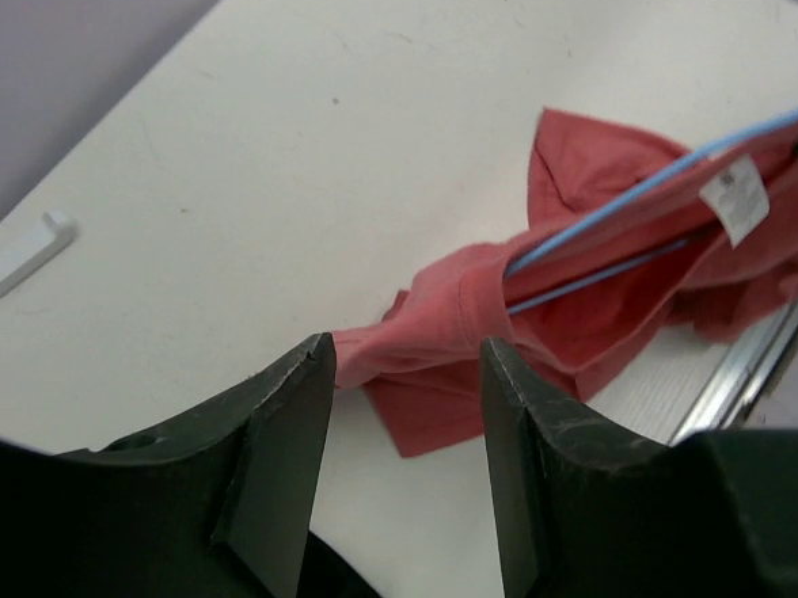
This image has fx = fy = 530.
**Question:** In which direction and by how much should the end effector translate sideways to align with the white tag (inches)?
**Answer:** Right 5.5 in

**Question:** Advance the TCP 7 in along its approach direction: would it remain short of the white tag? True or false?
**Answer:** False

